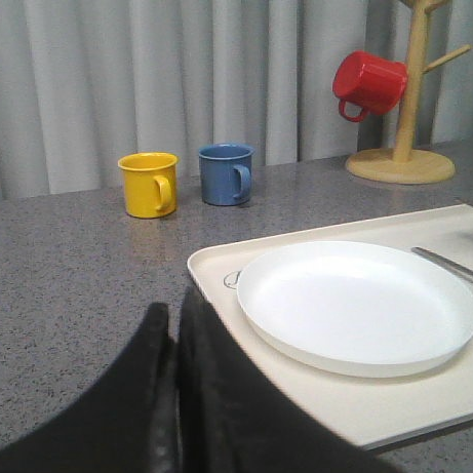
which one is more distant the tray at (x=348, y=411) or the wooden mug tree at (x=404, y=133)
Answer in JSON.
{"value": "wooden mug tree"}

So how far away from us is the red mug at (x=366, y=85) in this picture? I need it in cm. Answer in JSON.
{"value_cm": 67.3}

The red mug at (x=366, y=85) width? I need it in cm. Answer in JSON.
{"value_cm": 9.5}

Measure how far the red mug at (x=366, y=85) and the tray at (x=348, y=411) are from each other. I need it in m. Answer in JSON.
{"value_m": 0.487}

